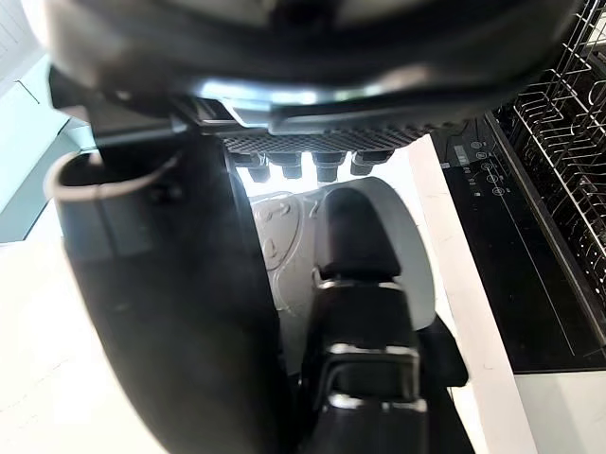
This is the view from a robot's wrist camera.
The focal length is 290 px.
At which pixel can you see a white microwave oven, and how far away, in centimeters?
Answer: I can't see the white microwave oven here.
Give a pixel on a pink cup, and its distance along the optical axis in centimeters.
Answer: I can't see the pink cup here.
Estimate the real-world distance between the rack at [568, 113] and the spot at pixel [578, 102]. Measure in centimeters.
Answer: Around 2.3 centimetres, point to point.
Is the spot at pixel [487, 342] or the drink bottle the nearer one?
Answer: No drink bottle in view, so I can't say.
